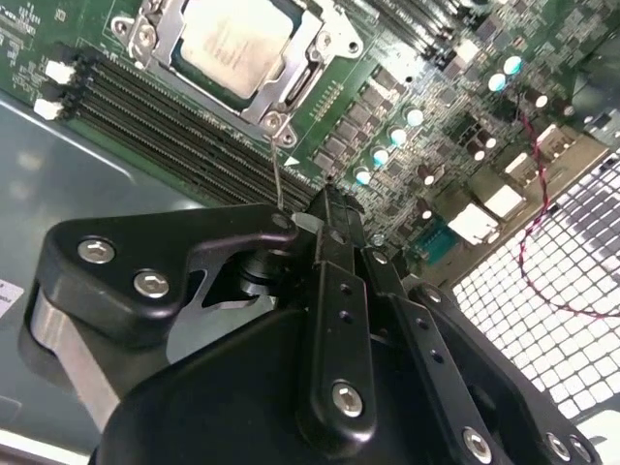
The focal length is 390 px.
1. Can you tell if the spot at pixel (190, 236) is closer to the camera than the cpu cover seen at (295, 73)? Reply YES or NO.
YES.
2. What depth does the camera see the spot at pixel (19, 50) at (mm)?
184 mm.
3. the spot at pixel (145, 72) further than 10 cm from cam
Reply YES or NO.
YES.
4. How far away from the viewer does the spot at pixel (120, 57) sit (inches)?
7.3 in.
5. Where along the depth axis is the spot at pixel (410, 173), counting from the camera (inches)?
8.5 in.
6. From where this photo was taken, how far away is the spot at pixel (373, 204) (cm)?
22.8 cm.
